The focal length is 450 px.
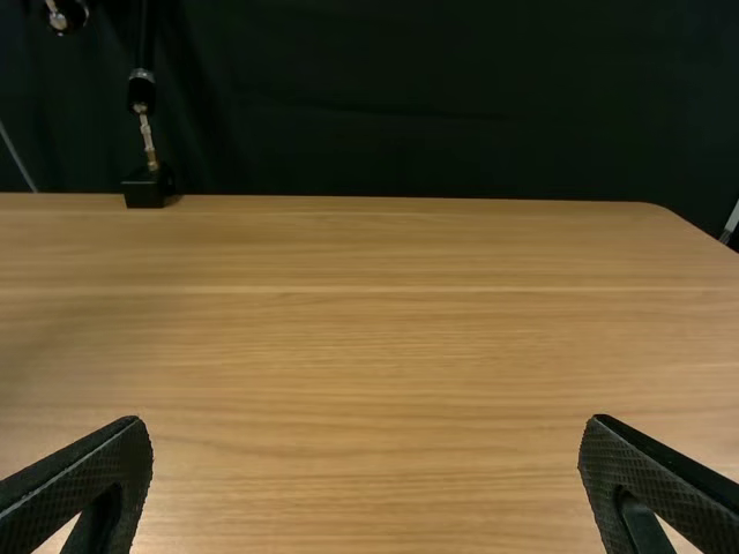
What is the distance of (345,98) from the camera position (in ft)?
2.160

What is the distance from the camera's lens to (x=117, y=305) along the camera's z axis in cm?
38.7

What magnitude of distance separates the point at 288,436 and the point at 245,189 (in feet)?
1.747

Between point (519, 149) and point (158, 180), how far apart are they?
52.5 centimetres

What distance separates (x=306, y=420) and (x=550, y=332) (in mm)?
217

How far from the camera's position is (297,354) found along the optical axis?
0.341 meters

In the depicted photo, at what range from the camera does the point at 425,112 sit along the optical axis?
0.668 meters

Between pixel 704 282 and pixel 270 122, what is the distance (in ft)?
1.929

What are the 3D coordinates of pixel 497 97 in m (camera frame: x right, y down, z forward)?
(0.199, -0.269, 0.658)

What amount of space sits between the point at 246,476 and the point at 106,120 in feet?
1.960

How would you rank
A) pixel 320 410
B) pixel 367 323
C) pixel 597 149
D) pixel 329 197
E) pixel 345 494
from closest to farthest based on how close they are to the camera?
pixel 345 494 → pixel 320 410 → pixel 367 323 → pixel 329 197 → pixel 597 149

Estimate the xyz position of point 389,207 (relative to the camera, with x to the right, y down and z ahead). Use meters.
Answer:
(0.036, -0.095, 0.590)

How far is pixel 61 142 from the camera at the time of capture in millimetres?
654

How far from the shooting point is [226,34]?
2.018 feet

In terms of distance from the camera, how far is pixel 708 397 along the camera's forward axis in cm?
31.6

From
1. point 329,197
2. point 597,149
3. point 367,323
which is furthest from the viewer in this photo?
point 597,149

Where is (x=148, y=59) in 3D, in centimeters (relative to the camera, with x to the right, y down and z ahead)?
(-27.2, -28.1, 56.5)

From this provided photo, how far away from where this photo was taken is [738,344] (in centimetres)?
37.0

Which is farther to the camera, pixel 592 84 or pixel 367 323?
pixel 592 84

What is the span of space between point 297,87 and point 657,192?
60.5cm

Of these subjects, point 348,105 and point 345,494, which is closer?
point 345,494

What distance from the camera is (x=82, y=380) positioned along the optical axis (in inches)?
12.22

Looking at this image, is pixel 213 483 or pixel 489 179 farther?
pixel 489 179
